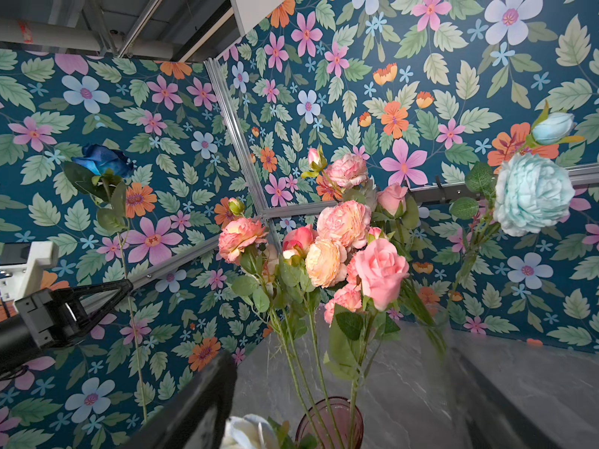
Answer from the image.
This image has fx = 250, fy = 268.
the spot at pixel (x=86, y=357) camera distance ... 27 inches.
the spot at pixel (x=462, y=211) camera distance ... 13 inches.
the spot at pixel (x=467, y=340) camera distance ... 25 inches.
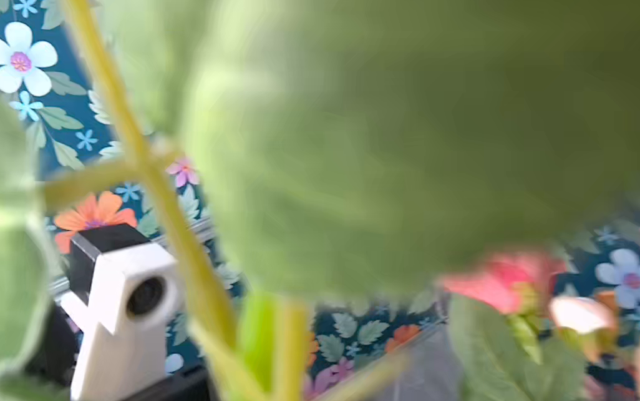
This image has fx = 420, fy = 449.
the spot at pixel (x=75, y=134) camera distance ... 23 inches.
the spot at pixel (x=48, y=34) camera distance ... 22 inches.
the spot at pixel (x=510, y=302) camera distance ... 12 inches.
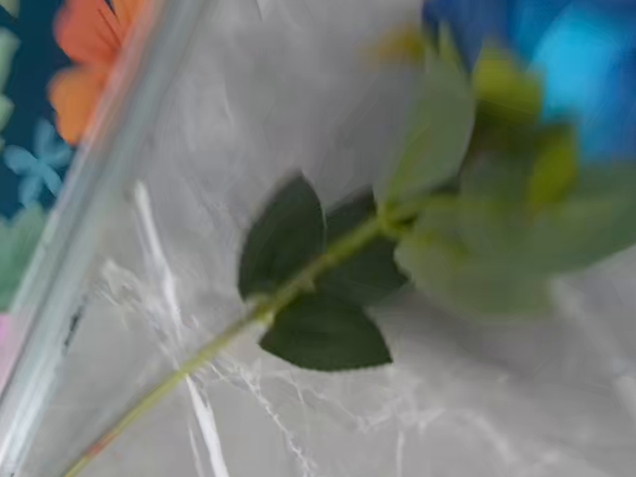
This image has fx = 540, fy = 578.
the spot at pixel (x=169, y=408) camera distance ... 7 inches.
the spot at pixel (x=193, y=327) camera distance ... 8 inches.
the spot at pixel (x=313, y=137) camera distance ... 8 inches.
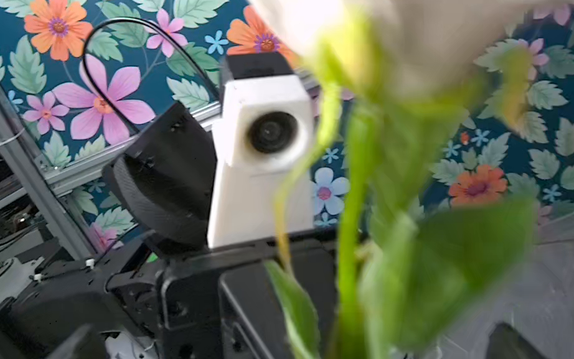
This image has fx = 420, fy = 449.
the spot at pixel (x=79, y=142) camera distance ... 26 inches.
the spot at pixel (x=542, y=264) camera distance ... 27 inches.
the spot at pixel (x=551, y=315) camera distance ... 25 inches.
